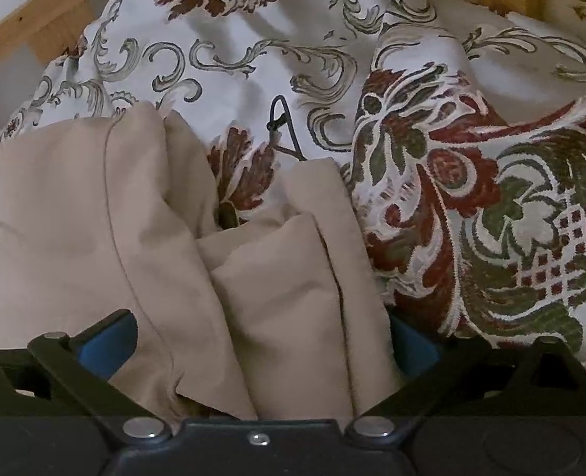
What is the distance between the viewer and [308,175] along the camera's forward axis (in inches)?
6.94

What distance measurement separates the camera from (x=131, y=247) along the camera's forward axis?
17.5 centimetres

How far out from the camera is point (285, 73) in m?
0.27

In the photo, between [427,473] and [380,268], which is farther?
[380,268]

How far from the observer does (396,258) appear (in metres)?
0.14

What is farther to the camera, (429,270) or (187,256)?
(187,256)

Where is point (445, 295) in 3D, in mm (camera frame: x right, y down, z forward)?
(53, 20, 128)

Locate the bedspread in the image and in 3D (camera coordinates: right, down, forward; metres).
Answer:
(518, 199), at (0.073, -0.012, 0.112)

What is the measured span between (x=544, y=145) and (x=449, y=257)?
51 mm

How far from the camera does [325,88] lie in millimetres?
248

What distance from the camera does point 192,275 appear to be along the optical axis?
16.3 centimetres

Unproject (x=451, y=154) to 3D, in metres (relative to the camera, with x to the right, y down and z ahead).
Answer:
(0.056, -0.028, 0.127)

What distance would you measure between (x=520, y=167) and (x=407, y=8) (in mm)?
163

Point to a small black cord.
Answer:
[281,131]

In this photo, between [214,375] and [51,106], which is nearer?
[214,375]

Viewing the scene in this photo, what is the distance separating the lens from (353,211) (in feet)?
0.53

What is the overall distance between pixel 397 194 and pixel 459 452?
10.8cm

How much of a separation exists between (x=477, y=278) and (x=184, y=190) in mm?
174

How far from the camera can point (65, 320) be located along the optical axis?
15.0 centimetres
